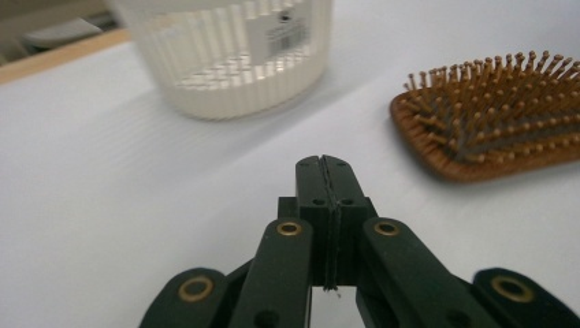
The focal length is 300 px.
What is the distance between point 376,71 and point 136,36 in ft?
0.606

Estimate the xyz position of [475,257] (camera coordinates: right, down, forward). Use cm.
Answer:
(9.1, 4.6, 14.5)

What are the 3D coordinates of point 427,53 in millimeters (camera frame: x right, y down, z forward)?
(124, -100, 269)

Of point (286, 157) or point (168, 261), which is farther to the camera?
point (286, 157)

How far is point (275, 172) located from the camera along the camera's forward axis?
188 mm

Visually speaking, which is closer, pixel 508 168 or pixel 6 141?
pixel 508 168

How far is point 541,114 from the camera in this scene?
0.564 ft

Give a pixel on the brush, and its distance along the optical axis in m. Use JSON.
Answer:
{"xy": [493, 116], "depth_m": 0.171}

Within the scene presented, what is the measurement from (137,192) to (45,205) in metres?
0.056

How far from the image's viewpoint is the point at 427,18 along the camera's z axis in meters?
0.314

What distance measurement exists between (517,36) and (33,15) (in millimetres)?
1446

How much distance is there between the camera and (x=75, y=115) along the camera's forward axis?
0.239 meters

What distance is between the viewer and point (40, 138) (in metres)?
0.222

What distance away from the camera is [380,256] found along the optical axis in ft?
0.198

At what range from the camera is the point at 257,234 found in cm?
16.0

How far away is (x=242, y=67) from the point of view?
18.6 cm

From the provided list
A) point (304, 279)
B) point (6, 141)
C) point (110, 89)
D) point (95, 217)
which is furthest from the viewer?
point (110, 89)

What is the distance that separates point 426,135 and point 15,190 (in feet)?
0.856

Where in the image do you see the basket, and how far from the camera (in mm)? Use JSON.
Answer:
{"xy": [233, 62], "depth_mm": 182}
